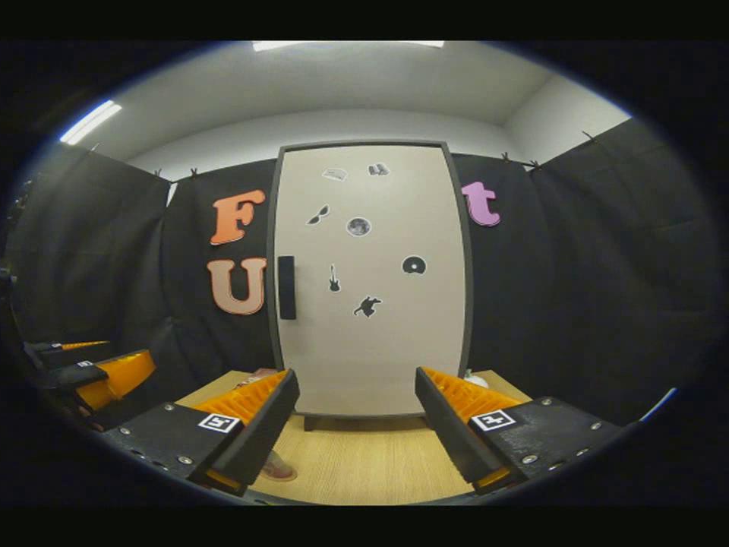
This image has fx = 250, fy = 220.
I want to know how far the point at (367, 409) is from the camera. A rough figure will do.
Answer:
About 417 mm.
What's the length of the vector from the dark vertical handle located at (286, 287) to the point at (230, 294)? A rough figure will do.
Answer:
My estimate is 691 mm.
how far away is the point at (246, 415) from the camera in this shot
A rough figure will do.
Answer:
The camera is 79 mm from the point at (246, 415).
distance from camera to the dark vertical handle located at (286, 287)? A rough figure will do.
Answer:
418 mm or so.
